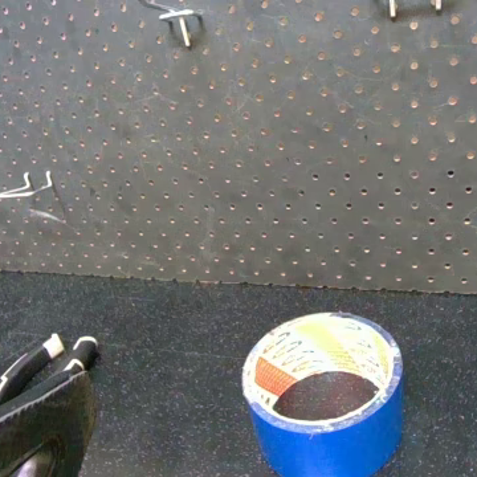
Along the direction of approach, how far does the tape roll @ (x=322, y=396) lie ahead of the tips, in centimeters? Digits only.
11.2
